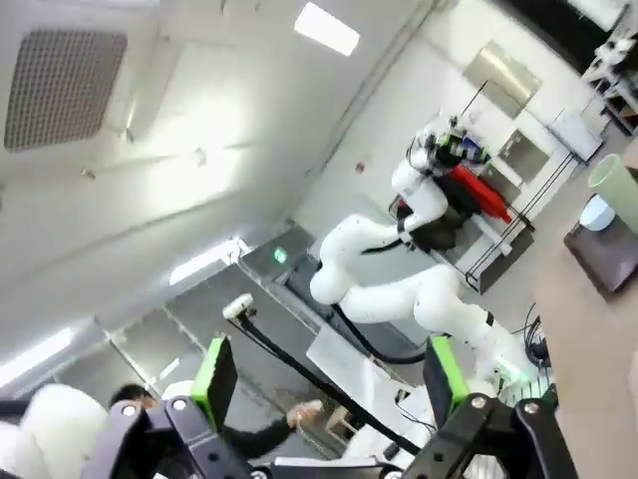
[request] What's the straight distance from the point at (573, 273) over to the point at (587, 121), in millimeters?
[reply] about 3828 millimeters
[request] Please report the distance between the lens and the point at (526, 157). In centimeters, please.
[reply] about 370.3 centimeters
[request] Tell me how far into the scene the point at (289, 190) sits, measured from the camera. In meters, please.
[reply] about 4.079 meters
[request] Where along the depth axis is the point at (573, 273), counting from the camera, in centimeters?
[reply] about 72.3 centimeters
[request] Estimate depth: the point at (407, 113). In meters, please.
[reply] about 4.150 meters
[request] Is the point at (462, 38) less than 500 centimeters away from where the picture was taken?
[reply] yes
